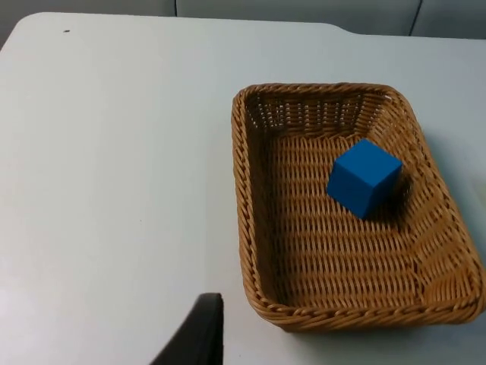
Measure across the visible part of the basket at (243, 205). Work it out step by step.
Actual size ≈ 19.8 cm
Opposite edges: (237, 210), (451, 199)
Apparent size = √((451 - 237)² + (210 - 199)²) = 214 px
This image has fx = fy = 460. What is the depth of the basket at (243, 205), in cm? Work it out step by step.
Distance = focal length · actual size / apparent size = 460 · 19.8 / 214 = 42.6 cm
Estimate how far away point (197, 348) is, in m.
0.085
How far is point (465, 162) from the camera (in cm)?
56.4
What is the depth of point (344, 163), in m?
0.463
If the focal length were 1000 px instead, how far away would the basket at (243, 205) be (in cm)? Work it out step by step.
Distance = focal length · actual size / apparent size = 1000 · 19.8 / 214 = 92.5 cm
